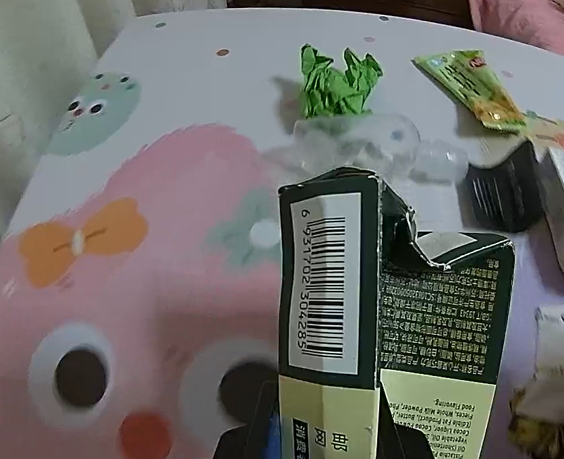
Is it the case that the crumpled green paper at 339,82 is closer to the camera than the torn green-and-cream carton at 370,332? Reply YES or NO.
NO
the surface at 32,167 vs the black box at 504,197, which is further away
the surface at 32,167
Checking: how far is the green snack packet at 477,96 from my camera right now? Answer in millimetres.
approx. 341 mm
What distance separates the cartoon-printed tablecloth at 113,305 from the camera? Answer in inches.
approx. 10.2 in
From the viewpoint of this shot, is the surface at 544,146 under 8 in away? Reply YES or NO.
NO
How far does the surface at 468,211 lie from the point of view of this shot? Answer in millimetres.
approx. 282 mm
